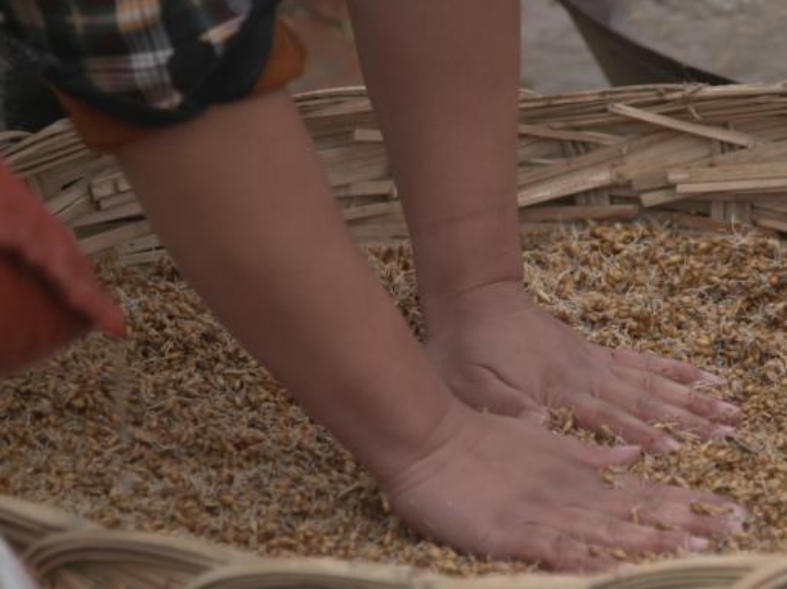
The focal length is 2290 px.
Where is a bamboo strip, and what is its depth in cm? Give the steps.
Pixel: (683, 126)
Endpoints: (609, 108), (755, 143)
Span in the image = √((755 - 609)² + (143 - 108)²) = 150 px
Physical span ≈ 8.5 cm
Distance from the camera = focal length × physical span / span in the image = 2290 × 8.5 / 150 = 129.8 cm
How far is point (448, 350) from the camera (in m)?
1.144
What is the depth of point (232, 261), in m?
0.927
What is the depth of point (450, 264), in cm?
114.5
